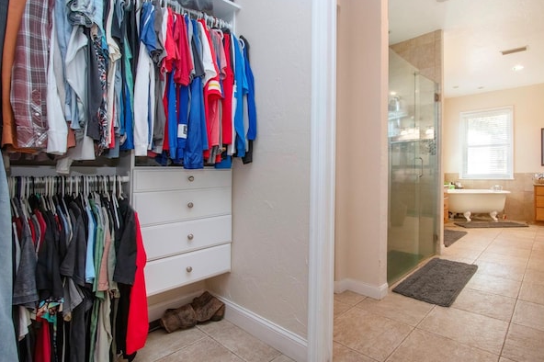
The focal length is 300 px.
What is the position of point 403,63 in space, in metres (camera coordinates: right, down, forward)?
(1.24, -1.11, 2.81)

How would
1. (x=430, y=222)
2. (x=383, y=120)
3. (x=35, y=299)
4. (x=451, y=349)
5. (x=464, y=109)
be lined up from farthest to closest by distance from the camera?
(x=464, y=109)
(x=430, y=222)
(x=383, y=120)
(x=451, y=349)
(x=35, y=299)

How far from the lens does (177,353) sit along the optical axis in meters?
1.56

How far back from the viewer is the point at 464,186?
6.66 metres

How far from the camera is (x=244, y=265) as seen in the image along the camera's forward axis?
1.83m

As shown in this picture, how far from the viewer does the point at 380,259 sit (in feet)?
7.62

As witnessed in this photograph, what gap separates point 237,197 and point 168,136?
1.97 feet

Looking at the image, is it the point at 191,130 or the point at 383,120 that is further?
the point at 383,120

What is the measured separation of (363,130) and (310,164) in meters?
1.10

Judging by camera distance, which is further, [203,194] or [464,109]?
[464,109]

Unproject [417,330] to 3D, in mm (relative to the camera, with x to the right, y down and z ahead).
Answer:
(883, 905, 1839)

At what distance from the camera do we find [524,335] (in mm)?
1779

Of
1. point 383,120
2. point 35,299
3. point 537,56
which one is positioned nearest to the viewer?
point 35,299

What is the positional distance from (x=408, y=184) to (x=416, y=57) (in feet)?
6.01

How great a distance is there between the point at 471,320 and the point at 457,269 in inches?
42.5

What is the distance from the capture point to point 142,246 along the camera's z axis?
4.48 feet

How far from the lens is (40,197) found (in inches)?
48.2

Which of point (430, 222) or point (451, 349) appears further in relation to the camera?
point (430, 222)

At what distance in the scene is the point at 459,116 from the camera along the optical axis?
263 inches

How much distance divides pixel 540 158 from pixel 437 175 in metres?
4.01

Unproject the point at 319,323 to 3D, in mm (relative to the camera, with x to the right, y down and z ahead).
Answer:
(228, 690, 1457)

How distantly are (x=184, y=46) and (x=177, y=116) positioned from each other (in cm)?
35

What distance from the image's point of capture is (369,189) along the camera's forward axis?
236cm
